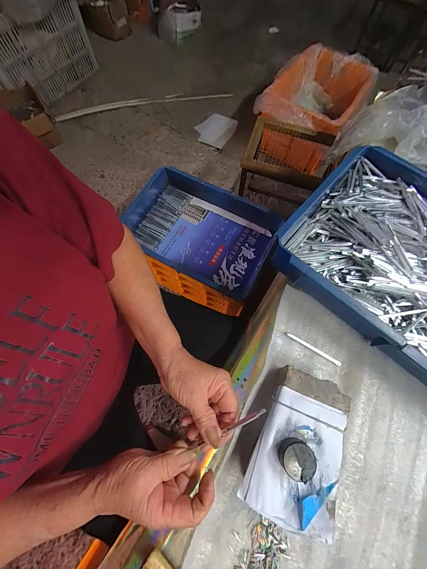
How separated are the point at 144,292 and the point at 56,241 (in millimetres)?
121

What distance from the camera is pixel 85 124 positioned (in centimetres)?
110.0

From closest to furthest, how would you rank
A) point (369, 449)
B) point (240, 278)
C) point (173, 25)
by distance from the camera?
point (369, 449)
point (240, 278)
point (173, 25)

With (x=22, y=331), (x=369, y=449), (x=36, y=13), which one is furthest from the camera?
(x=36, y=13)

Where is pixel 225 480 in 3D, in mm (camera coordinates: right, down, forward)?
(16, 258, 307)

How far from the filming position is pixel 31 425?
0.210 m

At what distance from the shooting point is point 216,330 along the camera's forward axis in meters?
0.447

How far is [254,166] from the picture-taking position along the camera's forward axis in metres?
0.761

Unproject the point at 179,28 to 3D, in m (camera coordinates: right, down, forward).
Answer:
(-0.158, -1.194, 1.088)

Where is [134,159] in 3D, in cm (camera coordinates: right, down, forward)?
(-36.2, -57.3, 106.5)

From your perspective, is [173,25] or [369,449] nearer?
[369,449]

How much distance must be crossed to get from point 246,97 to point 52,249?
4.309ft

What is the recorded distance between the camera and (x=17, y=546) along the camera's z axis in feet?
0.722

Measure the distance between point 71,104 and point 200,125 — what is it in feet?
2.108

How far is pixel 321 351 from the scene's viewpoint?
1.182ft

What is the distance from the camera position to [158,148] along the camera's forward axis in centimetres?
110.1

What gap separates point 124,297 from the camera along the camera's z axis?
11.84 inches

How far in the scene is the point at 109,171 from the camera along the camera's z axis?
104.7 cm

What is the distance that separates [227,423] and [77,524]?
0.173 m

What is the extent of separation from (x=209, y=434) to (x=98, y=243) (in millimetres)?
244

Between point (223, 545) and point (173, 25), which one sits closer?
point (223, 545)

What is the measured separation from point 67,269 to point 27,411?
0.424 ft
